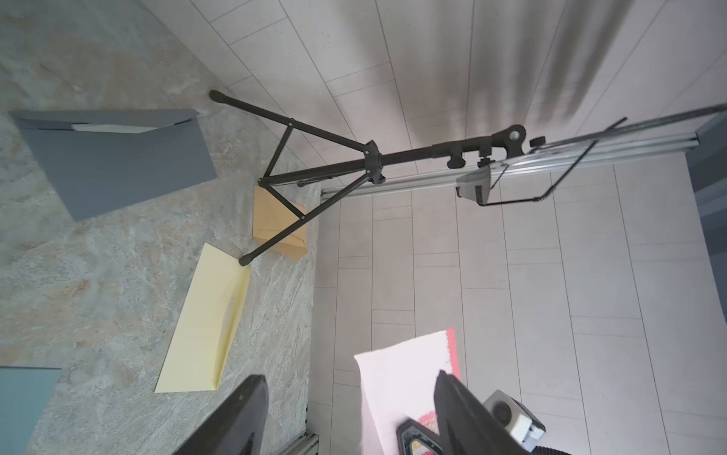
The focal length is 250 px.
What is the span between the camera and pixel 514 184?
704 mm

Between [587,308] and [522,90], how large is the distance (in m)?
0.49

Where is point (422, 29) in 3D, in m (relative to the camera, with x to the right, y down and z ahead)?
(0.109, -0.311, 0.400)

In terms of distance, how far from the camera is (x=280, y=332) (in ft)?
2.03

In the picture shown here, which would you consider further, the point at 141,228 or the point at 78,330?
the point at 141,228

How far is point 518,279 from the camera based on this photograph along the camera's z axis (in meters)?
0.66

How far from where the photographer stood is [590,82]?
0.46 m

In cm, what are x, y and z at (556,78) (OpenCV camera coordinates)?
(37.1, -27.3, 46.0)

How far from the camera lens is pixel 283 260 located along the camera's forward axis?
64.5cm

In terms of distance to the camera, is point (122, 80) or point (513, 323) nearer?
point (122, 80)

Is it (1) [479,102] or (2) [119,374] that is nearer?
(2) [119,374]

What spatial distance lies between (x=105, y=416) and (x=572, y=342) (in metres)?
0.86

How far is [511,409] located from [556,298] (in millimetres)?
486

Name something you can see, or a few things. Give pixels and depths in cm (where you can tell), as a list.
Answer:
- paper [405,373]: 22.8 cm
- brown envelope [280,225]
- dark grey envelope [117,165]: 32.9 cm

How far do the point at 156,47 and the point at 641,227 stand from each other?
1.02 meters

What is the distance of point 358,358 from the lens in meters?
0.21

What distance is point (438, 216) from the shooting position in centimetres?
76.2

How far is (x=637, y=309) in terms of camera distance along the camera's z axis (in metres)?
0.56
